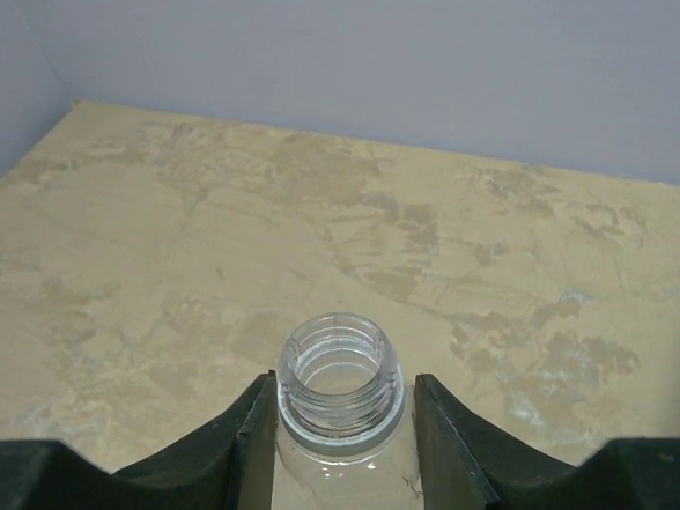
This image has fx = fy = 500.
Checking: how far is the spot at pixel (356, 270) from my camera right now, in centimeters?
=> roughly 40.2 cm
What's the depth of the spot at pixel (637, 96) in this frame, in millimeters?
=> roughly 385 mm
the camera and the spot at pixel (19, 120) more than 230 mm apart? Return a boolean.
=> true
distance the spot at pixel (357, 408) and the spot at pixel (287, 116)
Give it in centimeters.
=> roughly 44.8 cm
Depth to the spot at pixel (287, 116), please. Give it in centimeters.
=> roughly 52.0 cm
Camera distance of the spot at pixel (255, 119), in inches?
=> roughly 21.2 in
